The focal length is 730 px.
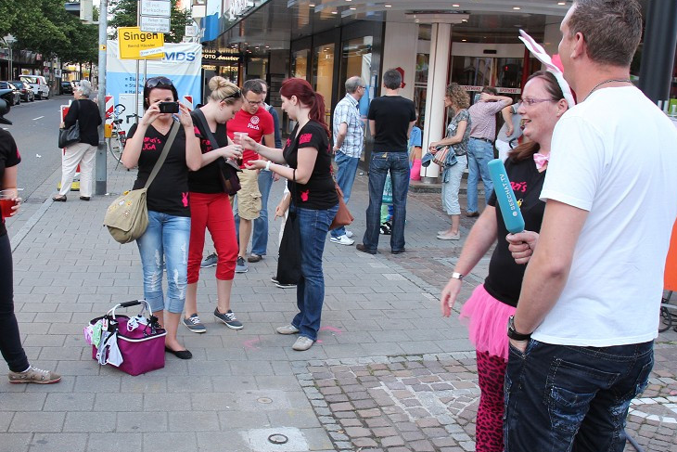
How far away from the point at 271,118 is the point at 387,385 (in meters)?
3.97

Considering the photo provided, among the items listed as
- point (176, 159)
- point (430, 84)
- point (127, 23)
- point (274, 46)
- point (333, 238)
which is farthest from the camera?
point (127, 23)

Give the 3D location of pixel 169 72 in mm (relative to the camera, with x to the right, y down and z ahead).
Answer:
(-3503, -3163, 14969)

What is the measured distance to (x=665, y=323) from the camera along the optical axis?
6575mm

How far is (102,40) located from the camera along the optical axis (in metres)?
13.1

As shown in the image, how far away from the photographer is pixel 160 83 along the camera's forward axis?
16.6 ft

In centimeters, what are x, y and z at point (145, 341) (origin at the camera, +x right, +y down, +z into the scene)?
(-127, 76, 469)

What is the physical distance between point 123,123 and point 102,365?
10.7 meters

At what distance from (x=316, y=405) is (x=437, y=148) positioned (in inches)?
248

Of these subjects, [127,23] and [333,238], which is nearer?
[333,238]

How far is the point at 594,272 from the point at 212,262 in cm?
598

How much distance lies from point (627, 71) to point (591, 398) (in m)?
1.03

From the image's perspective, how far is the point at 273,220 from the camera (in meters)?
11.0

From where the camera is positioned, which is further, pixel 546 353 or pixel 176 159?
pixel 176 159

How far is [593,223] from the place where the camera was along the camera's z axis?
228cm

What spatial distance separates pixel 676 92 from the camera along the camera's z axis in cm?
1645

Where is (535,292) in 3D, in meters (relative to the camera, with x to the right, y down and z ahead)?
(0.59, 0.20, 2.26)

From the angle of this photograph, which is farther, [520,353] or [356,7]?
[356,7]

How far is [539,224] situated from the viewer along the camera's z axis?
2.94 meters

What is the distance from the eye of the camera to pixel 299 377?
4.98 m

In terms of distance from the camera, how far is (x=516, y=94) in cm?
1645

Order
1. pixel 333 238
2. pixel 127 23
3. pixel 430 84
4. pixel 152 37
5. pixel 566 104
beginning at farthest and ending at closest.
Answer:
pixel 127 23, pixel 430 84, pixel 152 37, pixel 333 238, pixel 566 104

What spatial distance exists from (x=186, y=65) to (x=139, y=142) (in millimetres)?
10557
